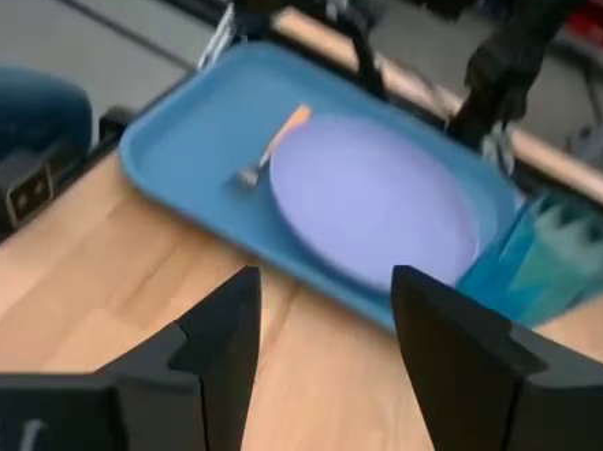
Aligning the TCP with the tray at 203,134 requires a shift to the left.
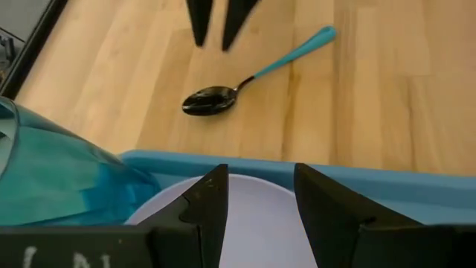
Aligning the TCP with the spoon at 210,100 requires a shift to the left.
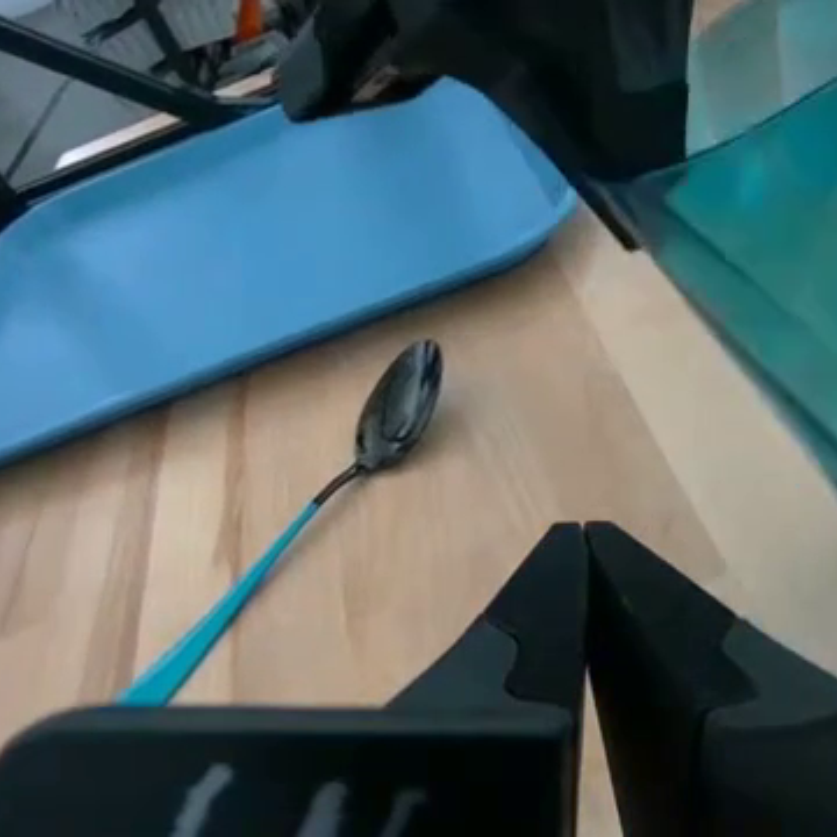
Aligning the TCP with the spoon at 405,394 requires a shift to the left.
